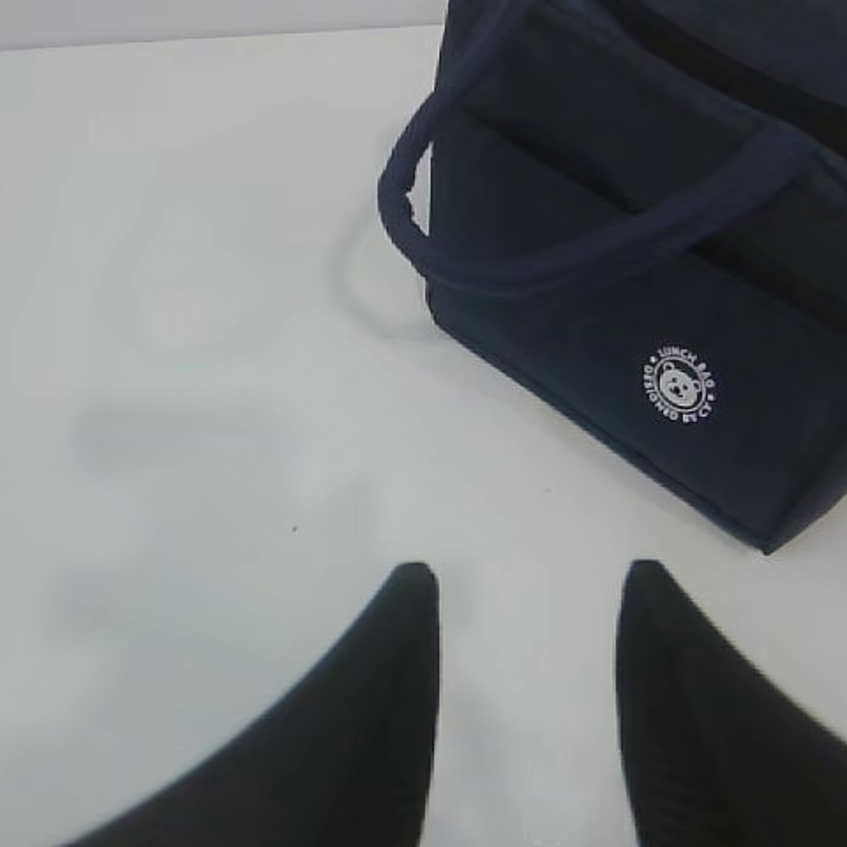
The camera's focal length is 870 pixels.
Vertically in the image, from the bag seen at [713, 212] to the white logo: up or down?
down
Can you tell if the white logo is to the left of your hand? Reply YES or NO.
NO.
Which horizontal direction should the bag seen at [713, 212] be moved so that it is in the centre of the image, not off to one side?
left
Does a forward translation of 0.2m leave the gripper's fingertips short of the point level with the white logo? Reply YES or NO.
YES.
